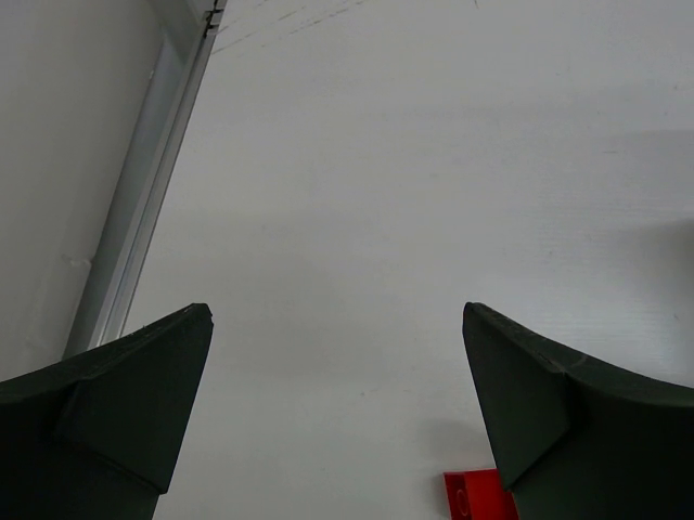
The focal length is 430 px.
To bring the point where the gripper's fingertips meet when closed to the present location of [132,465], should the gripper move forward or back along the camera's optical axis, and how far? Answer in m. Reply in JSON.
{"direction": "back", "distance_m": 0.050}

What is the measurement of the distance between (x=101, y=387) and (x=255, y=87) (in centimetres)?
41.6

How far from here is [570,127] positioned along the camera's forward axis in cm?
37.4

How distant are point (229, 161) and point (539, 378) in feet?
1.21

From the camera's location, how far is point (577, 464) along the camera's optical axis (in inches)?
2.98

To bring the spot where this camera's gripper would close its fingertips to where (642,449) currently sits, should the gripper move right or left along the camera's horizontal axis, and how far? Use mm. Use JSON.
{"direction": "right", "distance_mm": 47}

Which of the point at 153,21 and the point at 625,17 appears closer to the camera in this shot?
the point at 625,17

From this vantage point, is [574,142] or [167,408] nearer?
[167,408]

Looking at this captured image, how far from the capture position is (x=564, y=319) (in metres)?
0.30

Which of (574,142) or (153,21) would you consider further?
(153,21)

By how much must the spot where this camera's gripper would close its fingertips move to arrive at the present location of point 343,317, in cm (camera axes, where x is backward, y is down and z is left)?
(-17.4, 2.3, -0.1)

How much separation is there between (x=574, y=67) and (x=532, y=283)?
0.23 meters

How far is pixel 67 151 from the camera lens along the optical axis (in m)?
0.41

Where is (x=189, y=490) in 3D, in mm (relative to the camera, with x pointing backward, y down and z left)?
(-285, 152, 109)

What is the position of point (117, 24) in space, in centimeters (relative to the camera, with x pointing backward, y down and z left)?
(-48.3, -27.8, 26.8)

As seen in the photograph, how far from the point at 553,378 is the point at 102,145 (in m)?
0.51

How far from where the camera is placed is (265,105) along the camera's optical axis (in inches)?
16.85

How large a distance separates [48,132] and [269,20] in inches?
10.43

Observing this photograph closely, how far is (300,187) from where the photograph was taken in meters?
0.38

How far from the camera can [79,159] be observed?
1.387 ft

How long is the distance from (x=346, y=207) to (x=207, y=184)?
135 mm

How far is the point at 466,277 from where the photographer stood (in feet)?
1.07

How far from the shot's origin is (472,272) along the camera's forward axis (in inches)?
12.89

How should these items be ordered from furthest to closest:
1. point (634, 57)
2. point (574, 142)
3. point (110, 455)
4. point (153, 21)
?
point (153, 21) > point (634, 57) > point (574, 142) > point (110, 455)

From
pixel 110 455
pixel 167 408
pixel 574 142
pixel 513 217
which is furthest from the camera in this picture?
pixel 574 142

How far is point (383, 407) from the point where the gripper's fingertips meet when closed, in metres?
0.17

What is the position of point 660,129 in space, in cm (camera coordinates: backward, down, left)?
(-36.2, -11.8, -26.8)
